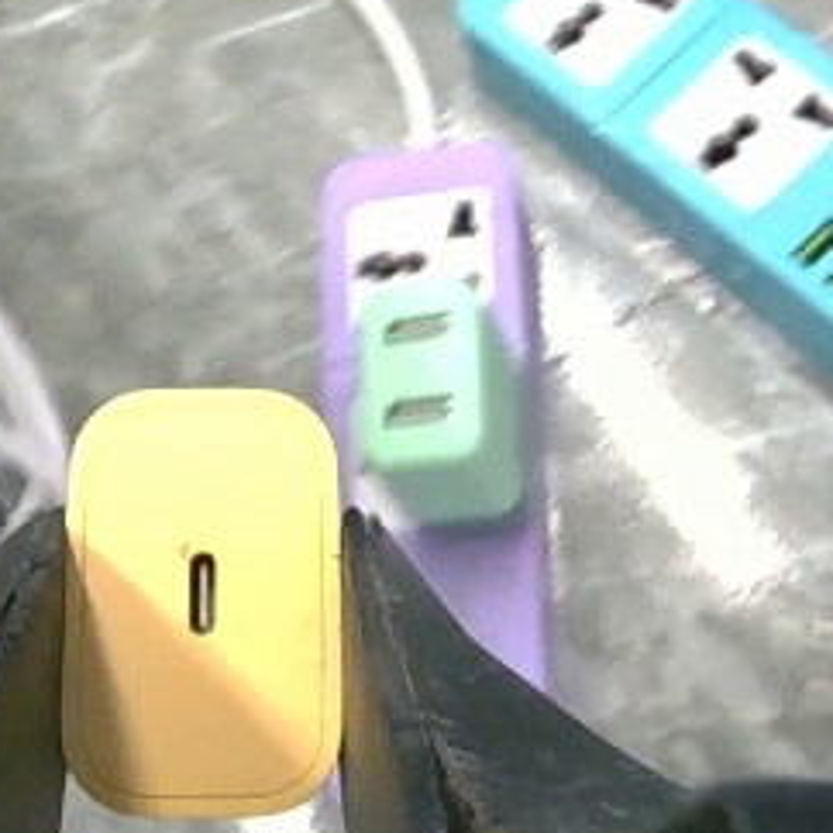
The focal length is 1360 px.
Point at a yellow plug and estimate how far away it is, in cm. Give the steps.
Position in the image: (201, 645)
Endpoints: (203, 390), (203, 817)
Size in the image = 817 − 390 = 427 px
Physical size ≈ 4.2 cm
Distance = focal length × physical size ÷ size in the image = 1360 × 4.2 ÷ 427 = 13.4 cm
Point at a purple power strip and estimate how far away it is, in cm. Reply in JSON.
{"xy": [490, 583], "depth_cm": 29.6}
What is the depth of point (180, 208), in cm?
38.8
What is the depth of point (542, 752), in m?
0.085
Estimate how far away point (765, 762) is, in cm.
29.7
